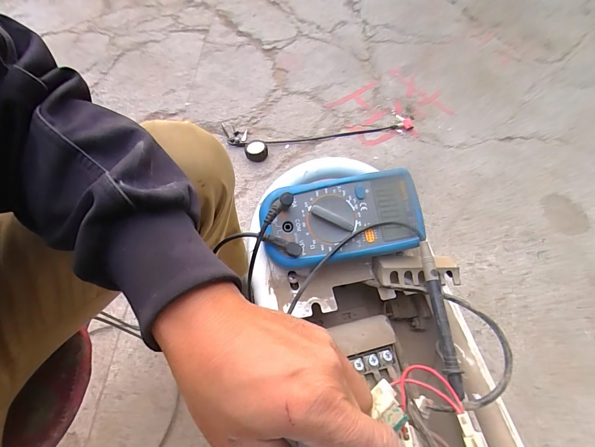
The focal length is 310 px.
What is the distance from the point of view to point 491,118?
3.490ft

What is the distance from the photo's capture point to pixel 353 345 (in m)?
0.26

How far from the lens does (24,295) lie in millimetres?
334

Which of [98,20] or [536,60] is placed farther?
[98,20]

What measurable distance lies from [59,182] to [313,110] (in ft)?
3.31

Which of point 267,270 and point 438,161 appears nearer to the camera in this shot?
point 267,270

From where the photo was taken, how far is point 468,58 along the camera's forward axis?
1.28 metres

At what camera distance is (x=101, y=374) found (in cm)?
67.8

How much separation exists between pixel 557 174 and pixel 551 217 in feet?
0.56

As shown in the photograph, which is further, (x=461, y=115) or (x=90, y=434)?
(x=461, y=115)

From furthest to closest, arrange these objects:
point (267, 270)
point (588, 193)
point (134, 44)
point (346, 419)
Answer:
point (134, 44) > point (588, 193) > point (267, 270) > point (346, 419)

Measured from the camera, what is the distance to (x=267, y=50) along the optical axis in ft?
4.45

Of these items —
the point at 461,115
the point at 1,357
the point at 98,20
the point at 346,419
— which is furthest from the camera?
the point at 98,20

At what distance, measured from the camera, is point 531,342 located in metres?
0.70

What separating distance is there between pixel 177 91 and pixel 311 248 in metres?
1.21

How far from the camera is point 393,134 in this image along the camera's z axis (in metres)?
1.06

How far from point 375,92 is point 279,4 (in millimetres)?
873

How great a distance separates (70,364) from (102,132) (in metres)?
0.38

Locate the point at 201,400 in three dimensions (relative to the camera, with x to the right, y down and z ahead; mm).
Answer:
(-50, 92, 162)

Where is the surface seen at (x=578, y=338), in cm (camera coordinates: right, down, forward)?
(62.3, 25.4, 69.4)

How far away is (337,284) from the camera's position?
0.27 m

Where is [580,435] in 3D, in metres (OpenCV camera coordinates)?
(0.542, 0.407, 0.601)

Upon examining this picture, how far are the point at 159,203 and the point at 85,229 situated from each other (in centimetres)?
4.5
